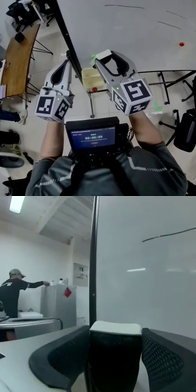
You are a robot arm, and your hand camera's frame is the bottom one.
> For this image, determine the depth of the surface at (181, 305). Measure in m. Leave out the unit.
0.14
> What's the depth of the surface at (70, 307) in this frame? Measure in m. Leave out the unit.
2.43
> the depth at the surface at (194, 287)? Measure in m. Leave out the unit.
0.12
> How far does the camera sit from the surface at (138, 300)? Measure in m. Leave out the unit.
0.19
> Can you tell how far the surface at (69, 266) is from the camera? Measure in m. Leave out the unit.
3.02
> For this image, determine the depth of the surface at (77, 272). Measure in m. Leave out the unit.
3.06
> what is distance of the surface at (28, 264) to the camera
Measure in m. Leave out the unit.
2.37
